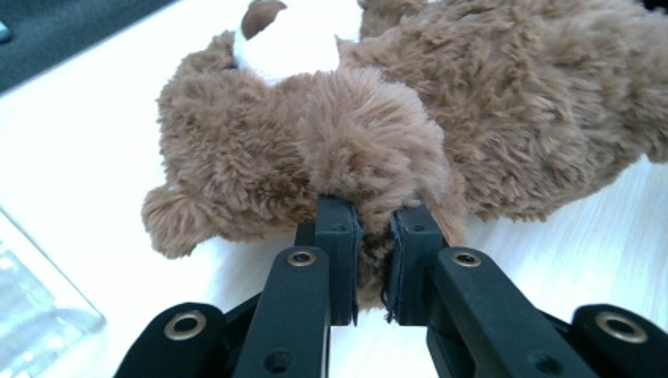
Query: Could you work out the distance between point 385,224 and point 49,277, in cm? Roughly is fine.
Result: About 25 cm
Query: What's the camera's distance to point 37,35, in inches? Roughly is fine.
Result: About 49 in
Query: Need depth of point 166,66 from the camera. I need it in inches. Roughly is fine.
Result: About 13 in
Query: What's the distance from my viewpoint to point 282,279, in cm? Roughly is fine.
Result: About 7 cm
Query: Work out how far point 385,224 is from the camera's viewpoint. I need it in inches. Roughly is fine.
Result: About 4 in
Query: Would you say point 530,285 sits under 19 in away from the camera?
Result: Yes
